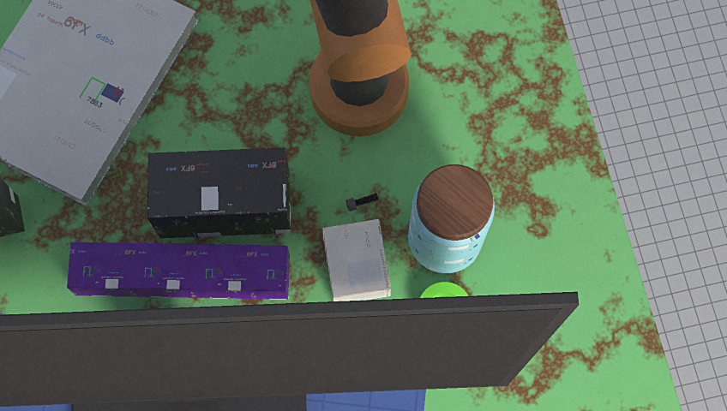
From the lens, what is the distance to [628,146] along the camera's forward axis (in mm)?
2212

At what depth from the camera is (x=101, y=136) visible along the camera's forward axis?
1188mm

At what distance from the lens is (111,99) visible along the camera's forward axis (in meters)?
1.199

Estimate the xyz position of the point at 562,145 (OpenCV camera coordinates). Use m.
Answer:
(0.201, -0.060, 1.211)

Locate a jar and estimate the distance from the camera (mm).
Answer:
(450,218), 1049 mm

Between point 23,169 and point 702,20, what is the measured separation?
150.8 centimetres

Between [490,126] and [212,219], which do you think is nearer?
[212,219]

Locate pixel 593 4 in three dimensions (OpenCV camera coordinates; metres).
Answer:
(0.438, -0.383, 2.291)

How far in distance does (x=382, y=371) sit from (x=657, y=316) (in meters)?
1.307

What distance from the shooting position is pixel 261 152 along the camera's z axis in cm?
112.9

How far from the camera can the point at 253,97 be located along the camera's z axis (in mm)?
1225

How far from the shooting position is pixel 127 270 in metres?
1.134

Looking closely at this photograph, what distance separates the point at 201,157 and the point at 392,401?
0.958 feet

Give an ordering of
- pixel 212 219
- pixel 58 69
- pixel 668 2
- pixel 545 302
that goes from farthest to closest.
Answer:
pixel 668 2 → pixel 58 69 → pixel 212 219 → pixel 545 302

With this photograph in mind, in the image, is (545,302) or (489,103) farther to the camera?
(489,103)

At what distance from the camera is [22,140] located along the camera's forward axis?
1186 millimetres

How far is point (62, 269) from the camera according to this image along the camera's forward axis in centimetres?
117.4

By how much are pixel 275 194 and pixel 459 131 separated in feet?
0.699

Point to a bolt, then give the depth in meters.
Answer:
[360, 201], 1.185 meters
